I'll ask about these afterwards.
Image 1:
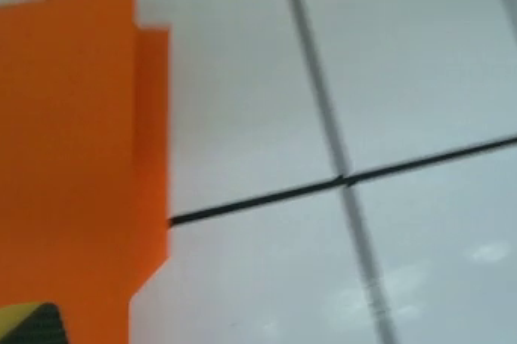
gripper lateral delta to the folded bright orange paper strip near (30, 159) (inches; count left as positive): +4.0
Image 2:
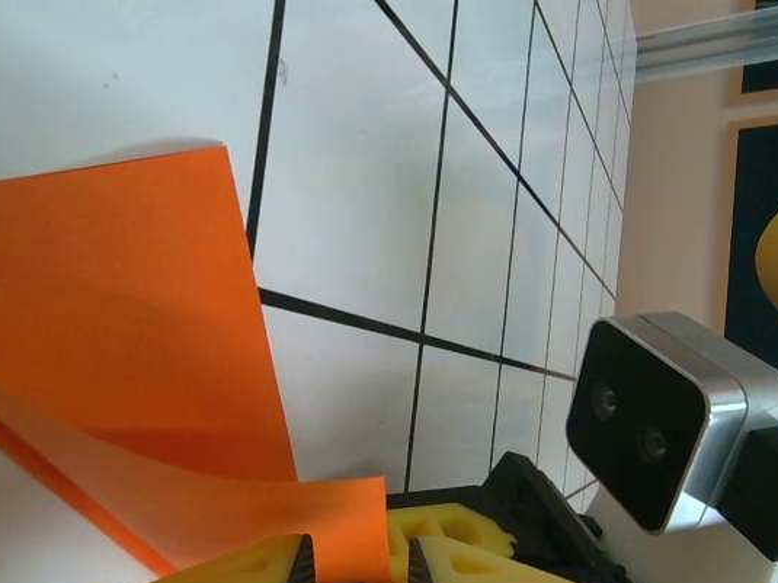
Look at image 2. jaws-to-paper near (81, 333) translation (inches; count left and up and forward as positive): [+2.0, +1.2, +0.9]
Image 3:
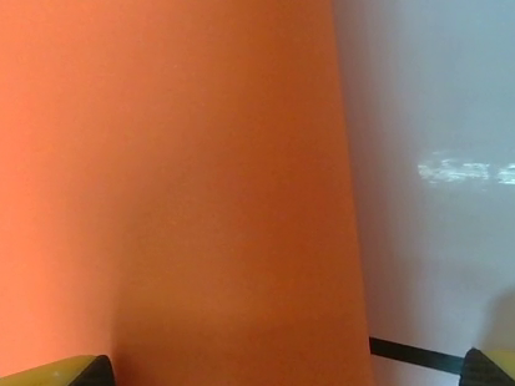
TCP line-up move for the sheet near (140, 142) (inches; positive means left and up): [+1.0, +1.7]
